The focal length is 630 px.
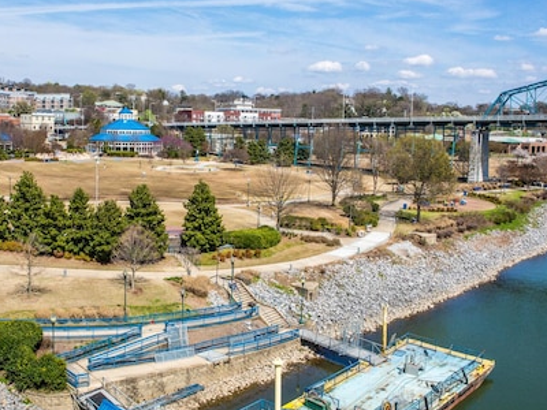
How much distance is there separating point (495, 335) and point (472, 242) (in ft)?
59.0

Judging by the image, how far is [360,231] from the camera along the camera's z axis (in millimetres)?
49541

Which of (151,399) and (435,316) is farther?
(435,316)

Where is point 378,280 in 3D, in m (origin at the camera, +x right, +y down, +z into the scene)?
(6.36, 4.64, 39.89)

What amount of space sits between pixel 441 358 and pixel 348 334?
469cm

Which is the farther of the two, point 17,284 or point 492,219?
point 492,219

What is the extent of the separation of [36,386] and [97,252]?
14215mm

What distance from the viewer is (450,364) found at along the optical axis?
2883 cm

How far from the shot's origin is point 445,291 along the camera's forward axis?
138ft

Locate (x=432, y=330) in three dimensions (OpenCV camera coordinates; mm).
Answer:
(8446, 6673, 35149)

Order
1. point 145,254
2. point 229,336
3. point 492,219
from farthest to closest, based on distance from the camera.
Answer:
1. point 492,219
2. point 145,254
3. point 229,336

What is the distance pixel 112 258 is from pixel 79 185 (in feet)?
112

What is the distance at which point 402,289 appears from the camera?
3996 cm

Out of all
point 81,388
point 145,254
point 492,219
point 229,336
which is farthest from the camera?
point 492,219

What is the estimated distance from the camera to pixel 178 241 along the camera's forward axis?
140 feet

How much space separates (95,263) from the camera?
36.7 metres

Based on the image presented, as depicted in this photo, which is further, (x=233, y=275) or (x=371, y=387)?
(x=233, y=275)

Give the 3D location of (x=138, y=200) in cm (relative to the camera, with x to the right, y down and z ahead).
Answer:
(-820, -28, 3793)

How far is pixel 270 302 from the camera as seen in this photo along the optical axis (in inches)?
1335

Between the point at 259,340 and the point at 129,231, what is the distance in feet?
34.9

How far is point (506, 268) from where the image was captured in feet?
166

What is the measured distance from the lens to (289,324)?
32480 millimetres

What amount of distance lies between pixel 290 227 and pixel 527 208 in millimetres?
29026
